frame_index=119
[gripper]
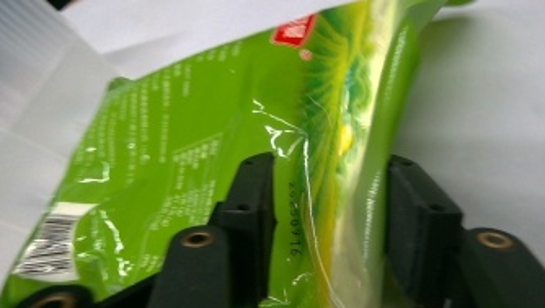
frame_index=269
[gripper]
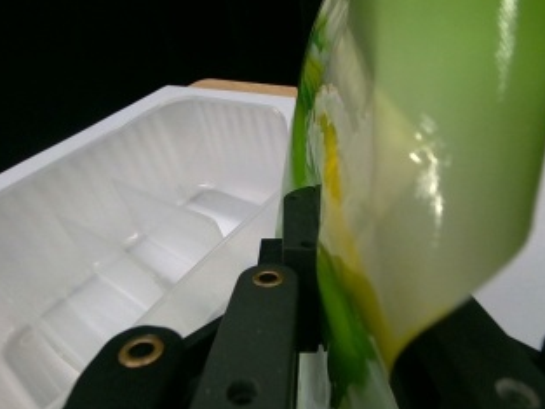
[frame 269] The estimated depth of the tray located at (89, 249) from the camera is 305 mm.
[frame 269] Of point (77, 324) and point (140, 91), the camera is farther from point (140, 91).
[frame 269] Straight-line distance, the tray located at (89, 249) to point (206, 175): 121 mm.
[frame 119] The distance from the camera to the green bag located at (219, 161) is 136 mm.
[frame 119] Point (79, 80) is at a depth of 249 mm.
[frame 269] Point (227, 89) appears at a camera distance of 604 mm.
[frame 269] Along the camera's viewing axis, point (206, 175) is 369 mm out.
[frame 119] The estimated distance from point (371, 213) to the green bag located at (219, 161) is 67 mm.
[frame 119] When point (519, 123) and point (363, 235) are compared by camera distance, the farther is point (519, 123).
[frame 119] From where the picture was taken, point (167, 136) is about 165 mm away.
